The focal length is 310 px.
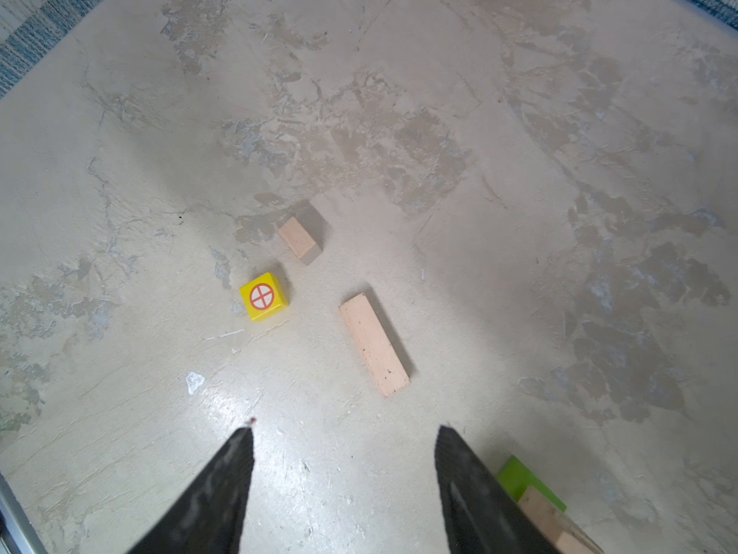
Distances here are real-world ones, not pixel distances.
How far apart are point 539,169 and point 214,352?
12.56 inches

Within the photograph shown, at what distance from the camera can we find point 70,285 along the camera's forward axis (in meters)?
0.28

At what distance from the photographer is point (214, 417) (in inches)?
10.07

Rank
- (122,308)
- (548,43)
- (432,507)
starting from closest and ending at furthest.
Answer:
1. (432,507)
2. (122,308)
3. (548,43)

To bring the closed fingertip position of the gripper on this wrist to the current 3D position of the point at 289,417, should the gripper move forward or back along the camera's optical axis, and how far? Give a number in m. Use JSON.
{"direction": "forward", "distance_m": 0.160}

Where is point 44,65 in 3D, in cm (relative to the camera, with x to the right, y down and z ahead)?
(-36.2, -22.0, 31.7)

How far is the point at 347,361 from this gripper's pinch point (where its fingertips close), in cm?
16.7

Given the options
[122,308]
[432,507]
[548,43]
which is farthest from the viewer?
[548,43]

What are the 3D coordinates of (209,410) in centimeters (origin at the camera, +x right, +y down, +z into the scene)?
(-13.6, 10.6, 25.7)

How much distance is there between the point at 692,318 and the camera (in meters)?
0.26

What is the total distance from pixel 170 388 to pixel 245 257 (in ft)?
0.41

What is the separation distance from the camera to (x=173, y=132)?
29.8cm

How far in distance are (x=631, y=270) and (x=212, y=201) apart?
1.188 ft

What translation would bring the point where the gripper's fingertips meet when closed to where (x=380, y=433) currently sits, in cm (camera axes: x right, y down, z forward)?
(1.7, 6.7, 15.7)

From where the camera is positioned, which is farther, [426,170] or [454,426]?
[426,170]

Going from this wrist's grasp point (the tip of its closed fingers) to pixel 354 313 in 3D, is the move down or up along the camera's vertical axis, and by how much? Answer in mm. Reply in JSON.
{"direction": "up", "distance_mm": 22}

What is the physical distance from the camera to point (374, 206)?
0.28 m

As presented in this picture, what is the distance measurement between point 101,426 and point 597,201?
0.46 m

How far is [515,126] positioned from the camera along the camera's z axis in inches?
11.33

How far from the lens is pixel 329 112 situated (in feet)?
0.97

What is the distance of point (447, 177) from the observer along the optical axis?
0.28m

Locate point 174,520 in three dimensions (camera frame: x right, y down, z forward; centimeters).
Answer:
(-3.9, 4.6, 6.0)

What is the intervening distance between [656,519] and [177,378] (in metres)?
0.38

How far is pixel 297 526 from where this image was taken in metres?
0.24

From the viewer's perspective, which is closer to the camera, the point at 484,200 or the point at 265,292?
the point at 265,292

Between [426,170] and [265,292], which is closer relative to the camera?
[265,292]

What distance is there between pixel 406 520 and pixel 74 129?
1.535 feet
